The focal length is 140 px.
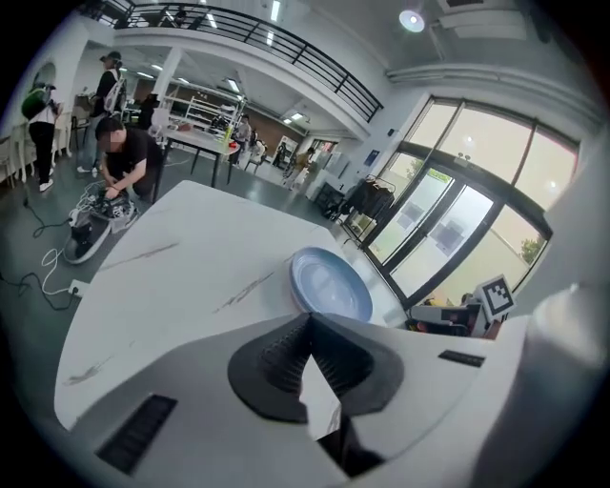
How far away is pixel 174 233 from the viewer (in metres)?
0.26

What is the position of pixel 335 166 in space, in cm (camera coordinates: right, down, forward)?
(85.9, -227.7, 394.3)

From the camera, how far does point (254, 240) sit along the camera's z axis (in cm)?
39.8

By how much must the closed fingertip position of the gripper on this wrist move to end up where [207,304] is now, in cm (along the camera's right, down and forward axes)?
(-17.5, 5.0, 9.4)

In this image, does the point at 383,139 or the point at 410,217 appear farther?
the point at 383,139

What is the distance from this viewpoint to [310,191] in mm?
4398

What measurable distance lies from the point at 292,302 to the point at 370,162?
156.21 inches

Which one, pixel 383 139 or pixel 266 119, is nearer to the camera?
pixel 383 139

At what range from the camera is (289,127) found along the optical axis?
4.72 m

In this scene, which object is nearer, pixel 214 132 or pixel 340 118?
pixel 214 132

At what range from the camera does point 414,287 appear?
2155 millimetres

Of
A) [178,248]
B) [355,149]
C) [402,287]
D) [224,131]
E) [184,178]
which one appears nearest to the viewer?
[178,248]

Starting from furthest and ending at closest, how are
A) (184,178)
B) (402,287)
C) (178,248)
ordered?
(402,287) > (184,178) > (178,248)

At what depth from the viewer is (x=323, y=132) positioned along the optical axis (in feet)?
15.69

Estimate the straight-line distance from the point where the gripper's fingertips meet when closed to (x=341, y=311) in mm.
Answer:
286

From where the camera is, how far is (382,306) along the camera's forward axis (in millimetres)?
1922

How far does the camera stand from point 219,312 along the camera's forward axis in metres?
0.21

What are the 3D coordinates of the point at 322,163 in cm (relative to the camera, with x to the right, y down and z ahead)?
(50.9, -259.3, 433.6)

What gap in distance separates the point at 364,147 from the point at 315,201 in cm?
214.1

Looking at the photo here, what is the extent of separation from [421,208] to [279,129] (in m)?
5.44

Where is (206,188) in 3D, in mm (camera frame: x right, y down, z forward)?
(-381, -208, 463)

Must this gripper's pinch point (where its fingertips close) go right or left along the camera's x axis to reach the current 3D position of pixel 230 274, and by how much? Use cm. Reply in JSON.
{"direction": "left", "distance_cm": 16.7}

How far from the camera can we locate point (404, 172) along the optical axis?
276.6 cm

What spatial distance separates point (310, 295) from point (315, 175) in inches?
189.50

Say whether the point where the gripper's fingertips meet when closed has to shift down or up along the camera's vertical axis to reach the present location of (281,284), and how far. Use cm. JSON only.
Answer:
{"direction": "down", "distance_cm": 4.5}

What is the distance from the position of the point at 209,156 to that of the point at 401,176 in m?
4.81

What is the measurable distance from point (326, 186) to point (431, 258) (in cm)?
316.8
